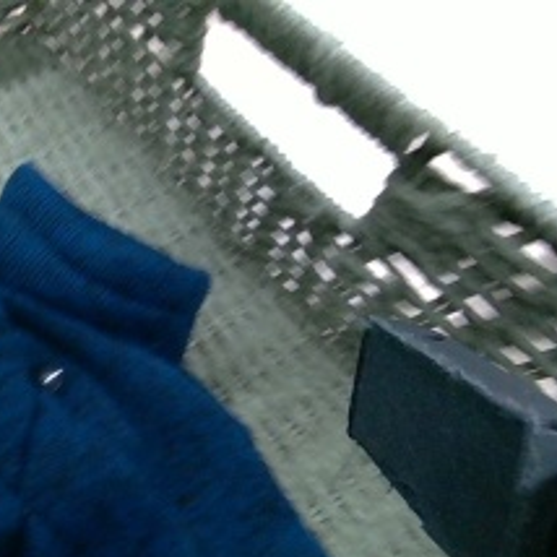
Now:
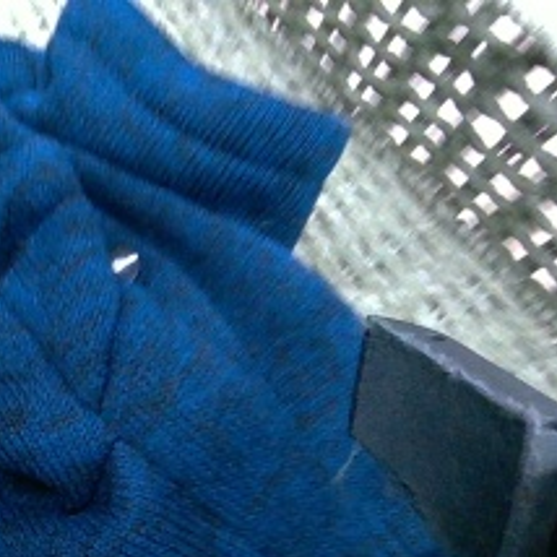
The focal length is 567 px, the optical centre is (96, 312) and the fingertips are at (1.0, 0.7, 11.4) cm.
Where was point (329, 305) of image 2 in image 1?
[203, 408]
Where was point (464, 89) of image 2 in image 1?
[304, 242]
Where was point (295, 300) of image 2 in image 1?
[176, 405]
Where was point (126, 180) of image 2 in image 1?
[49, 314]
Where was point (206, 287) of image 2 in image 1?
[112, 396]
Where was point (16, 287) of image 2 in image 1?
out of view
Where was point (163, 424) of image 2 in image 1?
[63, 500]
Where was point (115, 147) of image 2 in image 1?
[41, 289]
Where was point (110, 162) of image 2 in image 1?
[37, 301]
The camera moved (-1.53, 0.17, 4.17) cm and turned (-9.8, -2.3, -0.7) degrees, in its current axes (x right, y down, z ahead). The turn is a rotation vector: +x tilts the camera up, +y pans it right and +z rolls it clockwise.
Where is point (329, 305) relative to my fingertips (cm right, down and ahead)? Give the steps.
Match in image 1: (203, 408)
Lens distortion: small
Without the rotation = (203, 408) rotated by (9.8, 2.3, 0.7) degrees = (225, 312)
Disparity in x = 225 − 329 = -104 px
Pixels from centre = 225 − 96 = 129 px
Depth = (focal length × move right − pixels from centre × move ahead) ÷ disparity = (567 × (-1.53) − 129 × 4.17) ÷ (-104) = (-867.51 − 537.93) ÷ (-104) = -1405.44 ÷ (-104) = 13.5 cm
Right of the camera = (x − centre x) × depth ÷ focal length = (329 − 96) × 13.5 ÷ 567 = 5.5 cm
Down from the camera = (y − centre y) × depth ÷ focal length = (305 − 312) × 13.5 ÷ 567 = -0.2 cm
From the fingertips = (right, down, depth) − fingertips = (5.5, -0.2, 13.5) − (1.0, 0.7, 11.4) = (4.5, -0.9, 2.1) cm
Between the fingers? no
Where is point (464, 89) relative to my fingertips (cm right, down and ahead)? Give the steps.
Match in image 1: (304, 242)
Lens distortion: small
Without the rotation = (304, 242) rotated by (9.8, 2.3, 0.7) degrees = (340, 141)
Disparity in x = 340 − 464 = -124 px
Pixels from centre = 340 − 96 = 244 px
Depth = (focal length × move right − pixels from centre × move ahead) ÷ disparity = (567 × (-1.53) − 244 × 4.17) ÷ (-124) = (-867.51 − 1017.48) ÷ (-124) = -1884.99 ÷ (-124) = 15.2 cm
Right of the camera ≈ 10.0 cm
Down from the camera ≈ -6.1 cm
From the fingertips = (right, down, depth) − fingertips = (10.0, -6.1, 15.2) − (1.0, 0.7, 11.4) = (9.0, -6.8, 3.8) cm
Between the fingers? no
